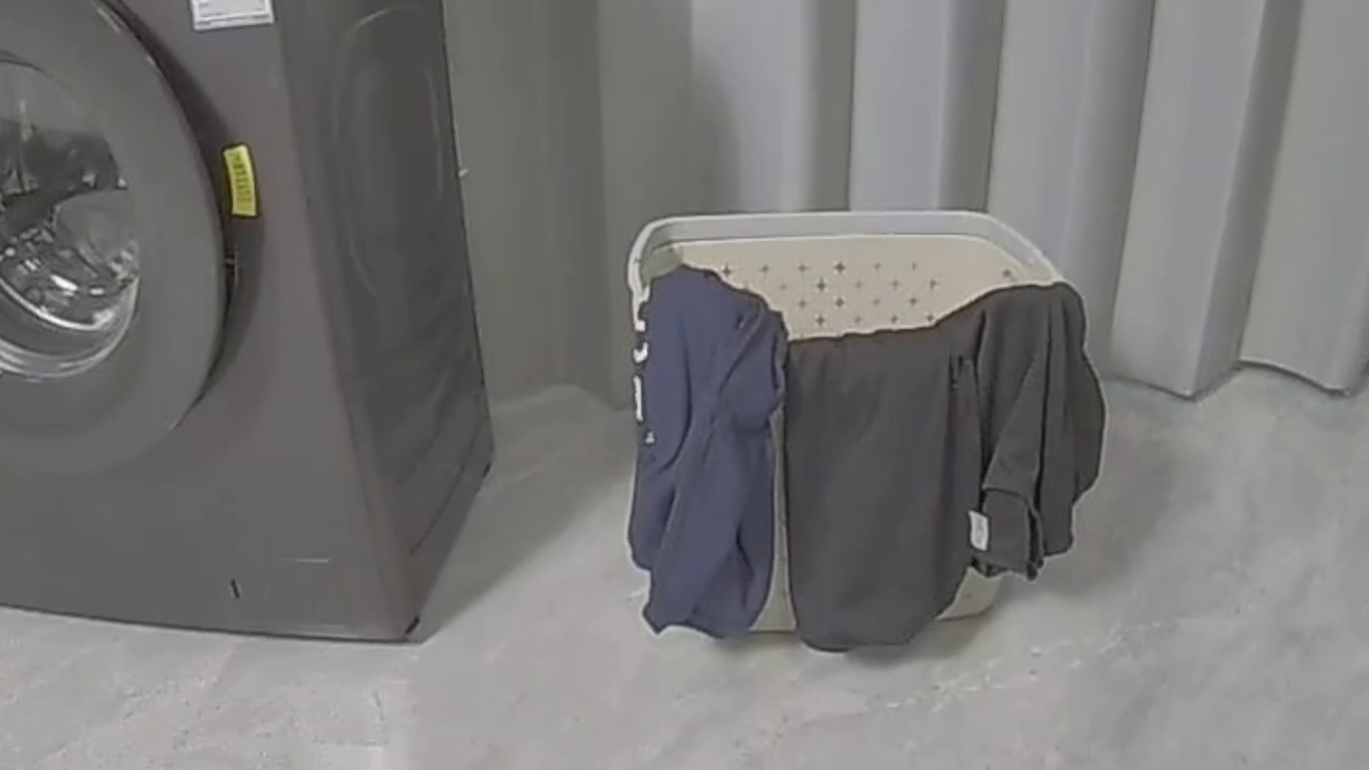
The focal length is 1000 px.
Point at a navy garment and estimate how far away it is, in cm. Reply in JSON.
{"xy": [709, 341], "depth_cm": 78.4}
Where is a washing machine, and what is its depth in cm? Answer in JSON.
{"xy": [104, 2], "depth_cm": 67.6}
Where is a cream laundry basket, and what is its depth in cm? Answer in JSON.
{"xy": [836, 270], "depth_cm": 106.4}
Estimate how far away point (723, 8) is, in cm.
123.3
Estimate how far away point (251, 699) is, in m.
0.884
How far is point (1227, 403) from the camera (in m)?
1.391
